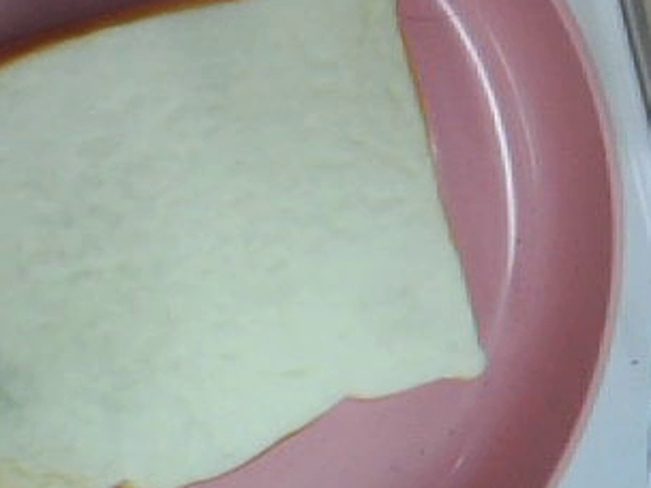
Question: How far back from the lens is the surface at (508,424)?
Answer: Approximately 275 mm

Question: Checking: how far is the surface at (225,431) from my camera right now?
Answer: Approximately 234 mm

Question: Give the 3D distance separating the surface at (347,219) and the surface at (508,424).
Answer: Approximately 76 mm

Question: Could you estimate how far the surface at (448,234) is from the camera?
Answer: Approximately 250 mm

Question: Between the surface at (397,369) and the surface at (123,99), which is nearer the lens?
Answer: The surface at (123,99)

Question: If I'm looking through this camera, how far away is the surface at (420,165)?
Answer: Approximately 243 mm

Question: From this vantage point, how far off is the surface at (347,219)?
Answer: Approximately 236 mm

